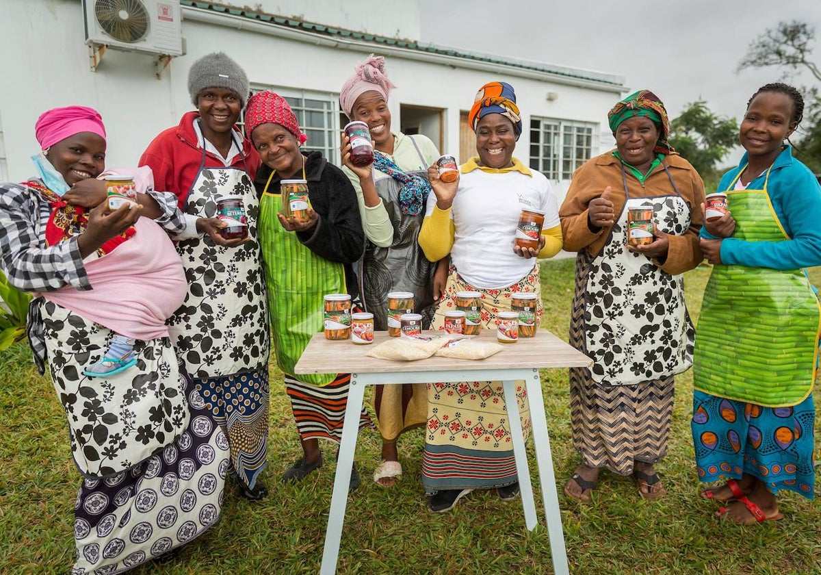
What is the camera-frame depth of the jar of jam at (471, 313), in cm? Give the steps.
Opposite edges: (468, 290), (468, 335)
Physical size across the line of sight ~ 19.1 cm
Apparent size = 335 - 290 = 45 px
Focal length ~ 510 px
Depth = focal length * physical size / apparent size = 510 * 19.1 / 45 = 216.5 cm
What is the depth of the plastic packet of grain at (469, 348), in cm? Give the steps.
Opposite edges: (438, 349), (502, 349)
Physical size across the line of sight ~ 24.1 cm
Apparent size = 502 - 438 = 64 px
Depth = focal length * physical size / apparent size = 510 * 24.1 / 64 = 192.0 cm
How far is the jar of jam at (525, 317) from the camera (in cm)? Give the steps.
Opposite edges: (524, 292), (524, 337)
Physical size across the line of sight ~ 18.9 cm
Apparent size = 337 - 292 = 45 px
Depth = focal length * physical size / apparent size = 510 * 18.9 / 45 = 214.2 cm
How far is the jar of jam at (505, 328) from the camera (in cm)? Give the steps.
Opposite edges: (507, 310), (507, 343)
Physical size across the line of sight ~ 13.2 cm
Apparent size = 343 - 310 = 33 px
Depth = focal length * physical size / apparent size = 510 * 13.2 / 33 = 204.0 cm
